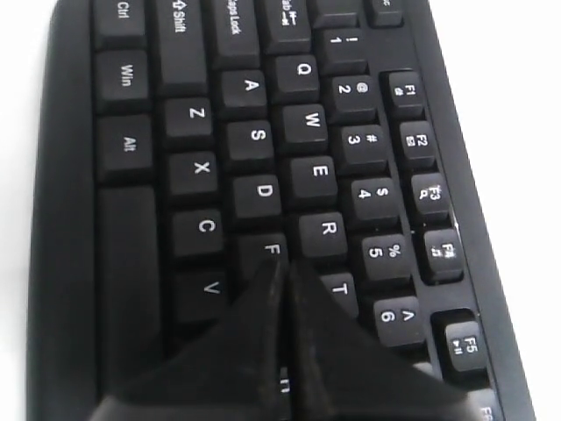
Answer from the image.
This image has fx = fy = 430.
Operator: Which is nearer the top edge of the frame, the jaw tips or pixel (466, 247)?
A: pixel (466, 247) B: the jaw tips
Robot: A
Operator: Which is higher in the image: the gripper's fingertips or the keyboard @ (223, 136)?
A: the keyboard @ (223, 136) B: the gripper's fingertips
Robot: A
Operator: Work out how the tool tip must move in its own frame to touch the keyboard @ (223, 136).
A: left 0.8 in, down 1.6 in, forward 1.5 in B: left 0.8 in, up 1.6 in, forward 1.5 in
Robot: B
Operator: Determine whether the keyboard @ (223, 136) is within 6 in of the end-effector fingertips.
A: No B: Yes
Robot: B
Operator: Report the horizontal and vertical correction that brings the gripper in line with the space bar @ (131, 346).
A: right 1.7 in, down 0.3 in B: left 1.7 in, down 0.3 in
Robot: B
